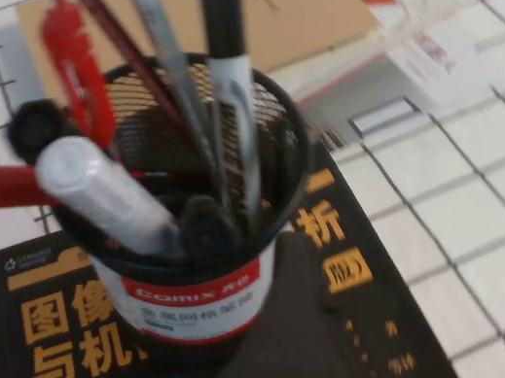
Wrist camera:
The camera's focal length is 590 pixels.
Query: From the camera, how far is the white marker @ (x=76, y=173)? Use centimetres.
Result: Around 12.5 centimetres.
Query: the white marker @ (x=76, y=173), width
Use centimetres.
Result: Around 1.5 centimetres.
